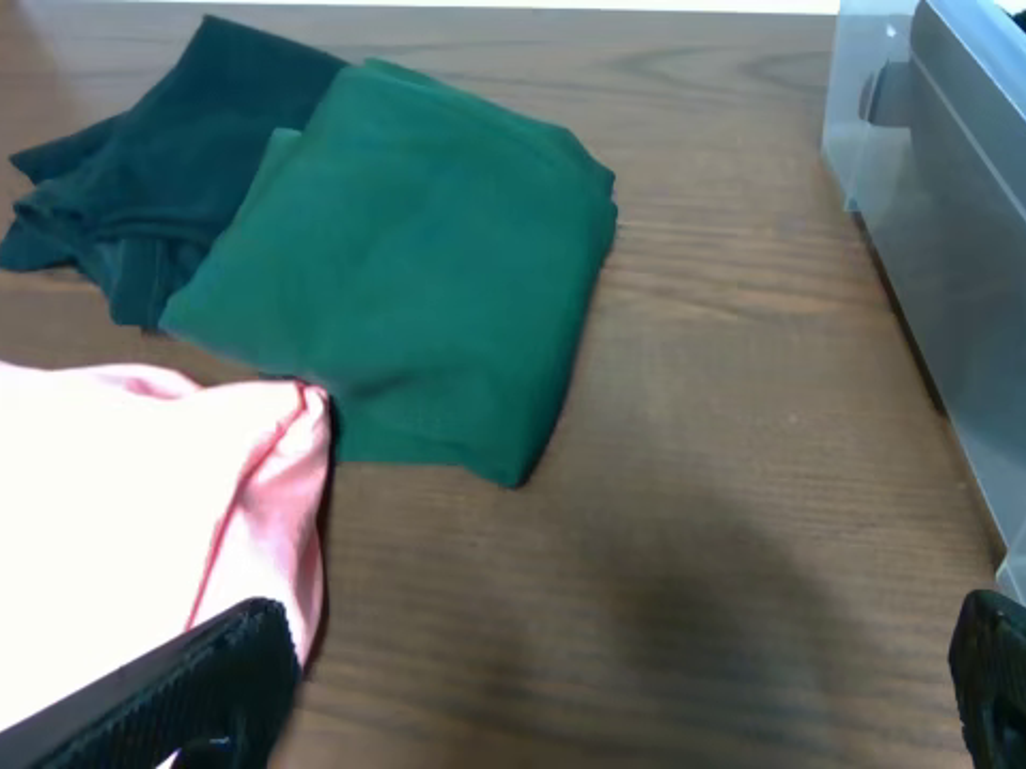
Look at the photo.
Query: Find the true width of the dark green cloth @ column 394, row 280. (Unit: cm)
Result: 12.3
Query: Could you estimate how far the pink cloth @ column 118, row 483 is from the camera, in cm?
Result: 20.1
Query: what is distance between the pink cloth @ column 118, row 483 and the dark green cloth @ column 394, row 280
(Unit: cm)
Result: 10.2
